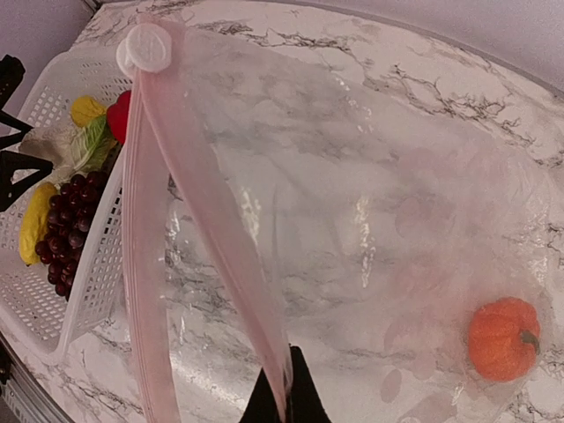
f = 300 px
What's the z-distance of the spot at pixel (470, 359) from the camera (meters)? approx. 0.231 metres
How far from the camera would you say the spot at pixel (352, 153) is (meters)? approx. 0.311 metres
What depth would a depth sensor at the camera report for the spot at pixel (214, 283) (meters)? approx. 0.311 metres
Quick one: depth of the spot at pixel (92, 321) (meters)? approx. 0.279 metres
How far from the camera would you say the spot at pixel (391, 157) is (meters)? approx. 0.300 metres
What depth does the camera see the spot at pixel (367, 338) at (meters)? approx. 0.266 metres
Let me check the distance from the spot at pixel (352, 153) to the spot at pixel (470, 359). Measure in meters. approx. 0.248 metres
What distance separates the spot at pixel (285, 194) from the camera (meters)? approx. 0.316 metres
